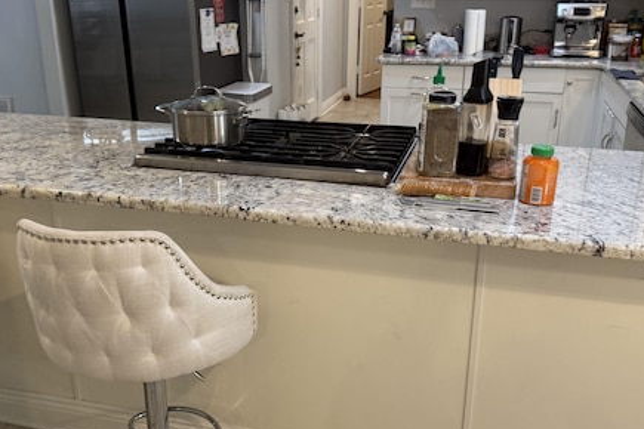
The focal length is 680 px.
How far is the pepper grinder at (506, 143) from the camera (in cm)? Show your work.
Edge pixels: (511, 96), (501, 180)
Real span across the view ≈ 22.3 cm
Apparent span = sqrt((511 - 501)^2 + (180 - 96)^2) = 85 px
Depth = focal length * real span / apparent span = 680 * 22.3 / 85 = 178.4 cm
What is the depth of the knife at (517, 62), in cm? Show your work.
Edge pixels: (518, 46), (516, 79)
Real span across the view ≈ 9.0 cm
Apparent span = sqrt((518 - 516)^2 + (79 - 46)^2) = 33 px
Depth = focal length * real span / apparent span = 680 * 9.0 / 33 = 185.5 cm
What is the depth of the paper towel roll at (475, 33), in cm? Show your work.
Edge pixels: (475, 8), (472, 58)
Real span across the view ≈ 32.4 cm
Apparent span = sqrt((475 - 472)^2 + (58 - 8)^2) = 50 px
Depth = focal length * real span / apparent span = 680 * 32.4 / 50 = 440.6 cm
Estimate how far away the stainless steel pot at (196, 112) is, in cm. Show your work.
Edge pixels: (155, 109), (247, 109)
Real span across the view ≈ 27.8 cm
Apparent span = 247 - 155 = 92 px
Depth = focal length * real span / apparent span = 680 * 27.8 / 92 = 205.5 cm
